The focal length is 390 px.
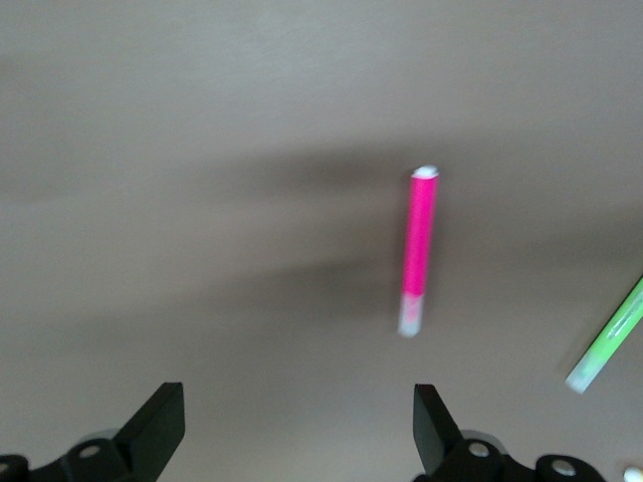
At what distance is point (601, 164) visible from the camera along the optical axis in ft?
0.891

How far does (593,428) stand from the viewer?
36.2 cm

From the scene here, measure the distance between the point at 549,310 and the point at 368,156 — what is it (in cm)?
19.7

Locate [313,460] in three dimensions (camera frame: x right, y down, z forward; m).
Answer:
(-0.010, 0.208, 0.374)

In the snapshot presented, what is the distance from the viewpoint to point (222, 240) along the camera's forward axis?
29.1 cm

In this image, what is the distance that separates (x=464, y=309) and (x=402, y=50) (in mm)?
199

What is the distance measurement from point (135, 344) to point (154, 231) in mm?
106

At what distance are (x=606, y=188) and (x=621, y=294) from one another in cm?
9.4

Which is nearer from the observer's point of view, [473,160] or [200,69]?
[200,69]

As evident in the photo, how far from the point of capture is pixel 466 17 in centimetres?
23.8

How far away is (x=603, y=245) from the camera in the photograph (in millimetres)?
294

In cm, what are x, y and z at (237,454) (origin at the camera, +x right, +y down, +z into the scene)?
(-8.3, 20.1, 37.1)

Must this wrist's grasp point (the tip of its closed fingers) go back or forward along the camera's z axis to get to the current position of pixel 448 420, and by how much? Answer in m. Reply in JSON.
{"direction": "back", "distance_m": 0.043}

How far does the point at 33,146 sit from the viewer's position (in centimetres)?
26.4

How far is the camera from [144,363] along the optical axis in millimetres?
331

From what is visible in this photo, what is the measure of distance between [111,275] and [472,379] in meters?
0.313

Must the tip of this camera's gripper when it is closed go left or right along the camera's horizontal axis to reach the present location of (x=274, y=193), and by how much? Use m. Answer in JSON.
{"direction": "left", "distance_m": 0.025}

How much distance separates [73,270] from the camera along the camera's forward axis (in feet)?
0.980

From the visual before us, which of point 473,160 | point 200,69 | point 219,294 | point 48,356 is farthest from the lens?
point 48,356

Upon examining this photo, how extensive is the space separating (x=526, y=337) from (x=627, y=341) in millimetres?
86

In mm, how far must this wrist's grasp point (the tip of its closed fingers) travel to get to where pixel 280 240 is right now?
145

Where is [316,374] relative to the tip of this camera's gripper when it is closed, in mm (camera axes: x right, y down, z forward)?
(4, 49, 172)

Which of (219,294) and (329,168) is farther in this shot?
(219,294)

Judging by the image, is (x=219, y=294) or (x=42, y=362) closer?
(x=219, y=294)

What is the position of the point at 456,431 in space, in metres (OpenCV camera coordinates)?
(0.040, 0.056, 0.117)

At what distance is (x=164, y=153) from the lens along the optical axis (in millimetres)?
267

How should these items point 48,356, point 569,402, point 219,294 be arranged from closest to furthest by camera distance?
point 219,294, point 48,356, point 569,402
